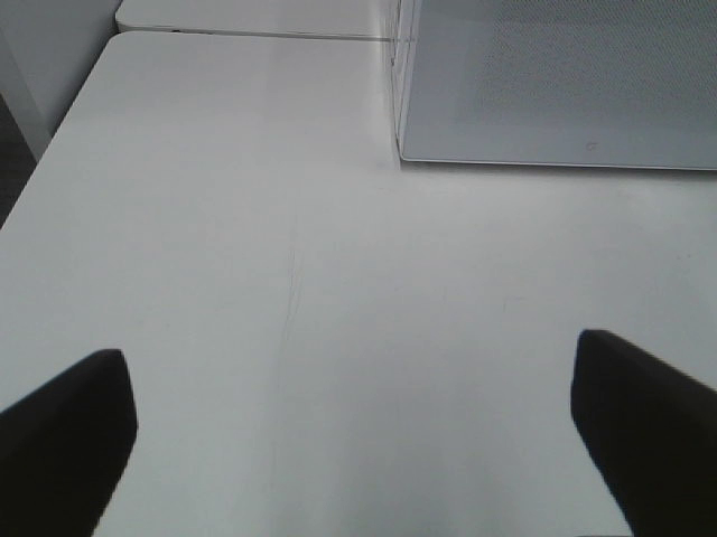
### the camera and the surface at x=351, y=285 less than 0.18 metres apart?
no

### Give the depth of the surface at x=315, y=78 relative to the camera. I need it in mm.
668 millimetres

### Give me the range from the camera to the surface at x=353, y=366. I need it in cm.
40 centimetres

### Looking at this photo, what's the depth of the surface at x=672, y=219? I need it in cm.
50 centimetres

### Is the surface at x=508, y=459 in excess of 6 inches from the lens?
yes

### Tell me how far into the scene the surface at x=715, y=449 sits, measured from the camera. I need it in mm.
80 millimetres

